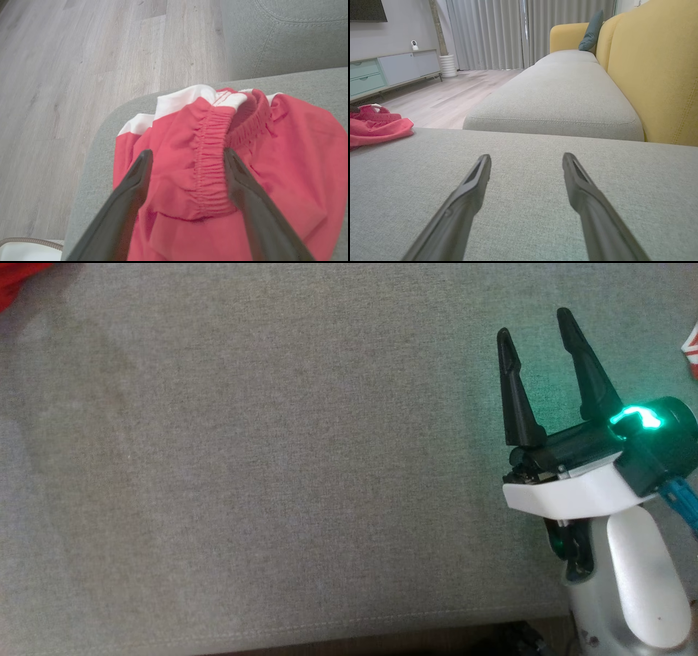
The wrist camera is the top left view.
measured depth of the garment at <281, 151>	12.4 cm.
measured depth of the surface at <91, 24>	102.7 cm.
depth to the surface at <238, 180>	7.6 cm.
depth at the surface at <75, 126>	75.1 cm.
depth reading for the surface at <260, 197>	6.5 cm.
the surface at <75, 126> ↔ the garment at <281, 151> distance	79.2 cm.
